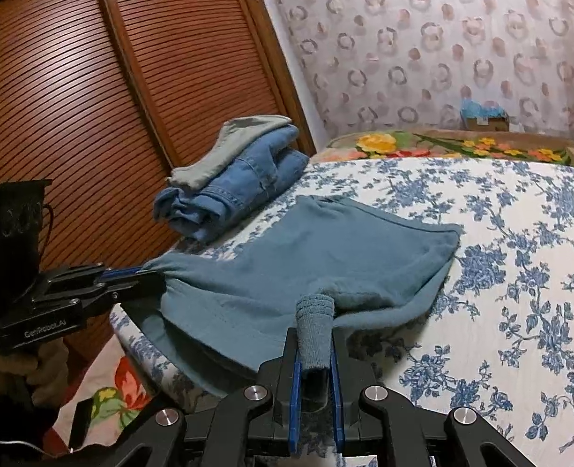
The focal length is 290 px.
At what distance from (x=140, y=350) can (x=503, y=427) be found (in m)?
0.390

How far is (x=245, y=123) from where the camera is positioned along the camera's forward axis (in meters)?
0.575

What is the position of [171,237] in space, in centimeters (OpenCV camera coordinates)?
(-41.8, 0.6, 101.9)

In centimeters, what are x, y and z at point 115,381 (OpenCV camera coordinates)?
(-48.8, 38.8, 64.7)

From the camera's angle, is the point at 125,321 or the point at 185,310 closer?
the point at 185,310

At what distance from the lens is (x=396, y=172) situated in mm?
483

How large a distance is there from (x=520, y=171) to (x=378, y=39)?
1948mm

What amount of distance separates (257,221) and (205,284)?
0.266 metres

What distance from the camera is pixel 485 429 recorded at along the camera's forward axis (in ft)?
0.168

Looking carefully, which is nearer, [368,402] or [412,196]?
[368,402]

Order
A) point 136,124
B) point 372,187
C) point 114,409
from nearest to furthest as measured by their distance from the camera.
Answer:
point 372,187, point 114,409, point 136,124

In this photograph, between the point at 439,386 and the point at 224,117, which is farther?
the point at 224,117

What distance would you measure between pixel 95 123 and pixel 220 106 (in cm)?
53.7

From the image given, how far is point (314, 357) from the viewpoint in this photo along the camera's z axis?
3.85 inches

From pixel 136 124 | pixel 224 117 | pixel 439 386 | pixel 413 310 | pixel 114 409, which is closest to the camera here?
pixel 439 386

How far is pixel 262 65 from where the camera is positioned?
1.311 m

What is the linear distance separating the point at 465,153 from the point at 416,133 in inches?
14.43

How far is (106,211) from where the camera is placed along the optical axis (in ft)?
2.676

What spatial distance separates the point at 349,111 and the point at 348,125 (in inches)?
4.76

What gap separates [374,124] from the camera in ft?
7.219

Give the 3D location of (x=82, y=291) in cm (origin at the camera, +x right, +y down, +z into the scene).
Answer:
(-14.2, 3.5, 16.7)

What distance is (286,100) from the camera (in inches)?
57.83

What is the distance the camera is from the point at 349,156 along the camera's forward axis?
4.396 ft
